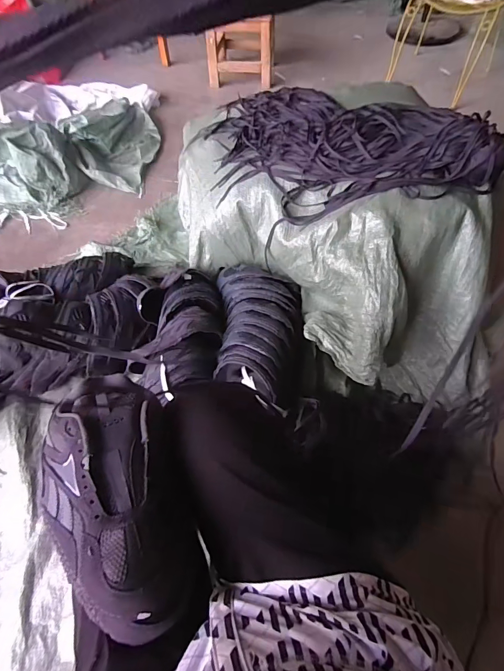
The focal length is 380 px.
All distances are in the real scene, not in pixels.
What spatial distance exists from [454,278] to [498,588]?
57.2 centimetres

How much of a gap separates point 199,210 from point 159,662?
2.857 ft

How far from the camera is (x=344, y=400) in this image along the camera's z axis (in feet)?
2.596

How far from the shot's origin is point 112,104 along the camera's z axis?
164.2 centimetres

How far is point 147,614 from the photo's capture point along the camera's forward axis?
33.8cm

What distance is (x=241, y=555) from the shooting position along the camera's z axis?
39.4 cm

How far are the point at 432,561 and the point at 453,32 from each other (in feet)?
8.726

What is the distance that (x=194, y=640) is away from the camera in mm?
347

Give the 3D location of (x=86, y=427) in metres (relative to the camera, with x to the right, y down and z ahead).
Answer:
(-0.166, 0.091, 0.382)

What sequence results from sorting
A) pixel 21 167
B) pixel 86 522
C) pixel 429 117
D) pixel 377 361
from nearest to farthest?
pixel 86 522 → pixel 377 361 → pixel 429 117 → pixel 21 167

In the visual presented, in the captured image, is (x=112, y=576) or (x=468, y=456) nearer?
(x=112, y=576)

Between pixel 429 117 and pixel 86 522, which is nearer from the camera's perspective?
pixel 86 522

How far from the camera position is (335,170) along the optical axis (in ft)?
2.676

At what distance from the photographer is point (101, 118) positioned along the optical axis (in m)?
1.481

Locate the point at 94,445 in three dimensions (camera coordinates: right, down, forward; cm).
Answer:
(-15.5, 10.8, 37.7)

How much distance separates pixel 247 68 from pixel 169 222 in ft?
3.829

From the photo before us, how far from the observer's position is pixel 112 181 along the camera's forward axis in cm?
136.3

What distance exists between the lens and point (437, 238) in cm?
76.0

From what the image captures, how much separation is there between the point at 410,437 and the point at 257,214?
1.987 feet

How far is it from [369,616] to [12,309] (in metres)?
0.805

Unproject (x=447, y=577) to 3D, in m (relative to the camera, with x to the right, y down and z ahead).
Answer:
(0.347, 0.429, 0.674)

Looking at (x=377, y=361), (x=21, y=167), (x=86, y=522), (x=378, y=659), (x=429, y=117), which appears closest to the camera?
(x=378, y=659)

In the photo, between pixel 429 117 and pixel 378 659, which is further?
pixel 429 117
